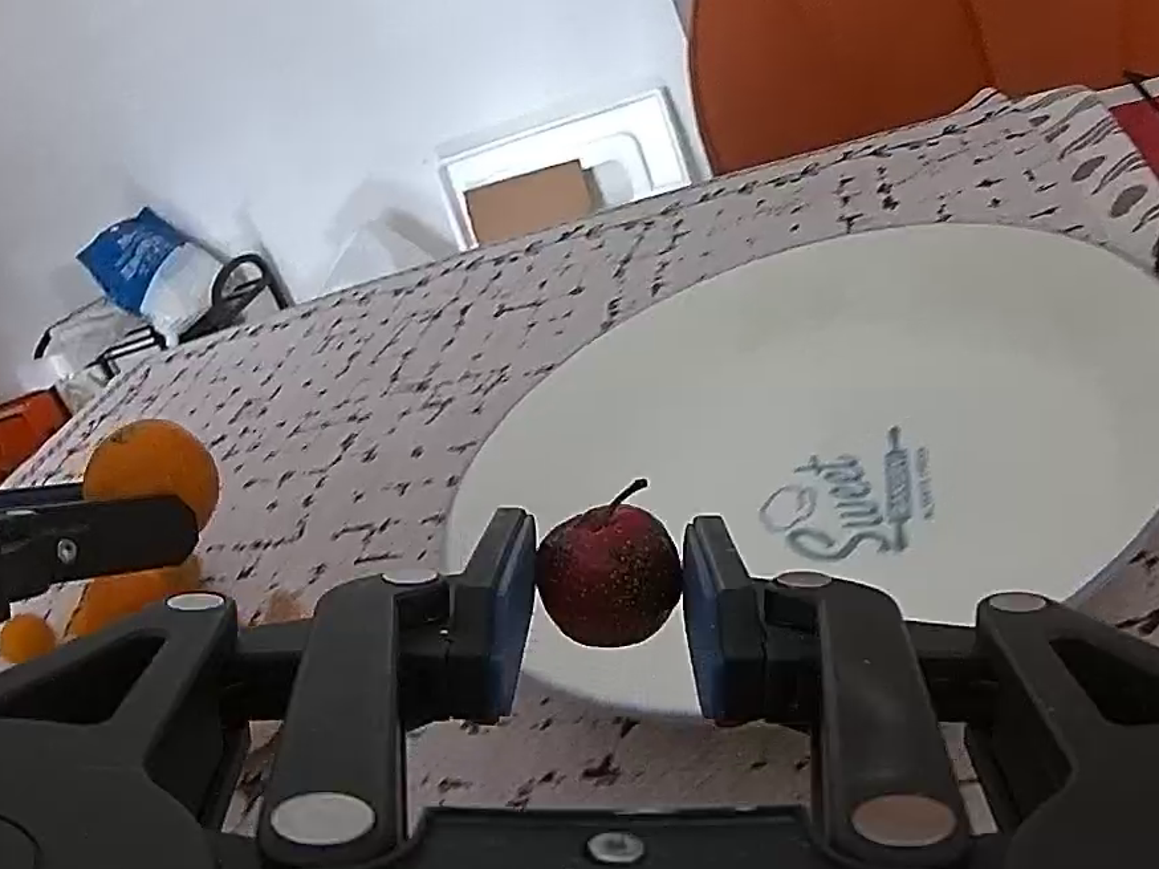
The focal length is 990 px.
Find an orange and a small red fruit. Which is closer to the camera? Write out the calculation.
Orange: at (141, 461), depth ≈ 22.3 cm
Small red fruit: at (605, 568), depth ≈ 12.5 cm
Compare the depths: 12.5 < 22.3
Closer to the camera: small red fruit
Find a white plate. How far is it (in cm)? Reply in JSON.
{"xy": [944, 418], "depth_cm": 27.8}
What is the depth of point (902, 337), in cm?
31.0
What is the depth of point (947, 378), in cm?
29.1
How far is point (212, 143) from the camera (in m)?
1.96
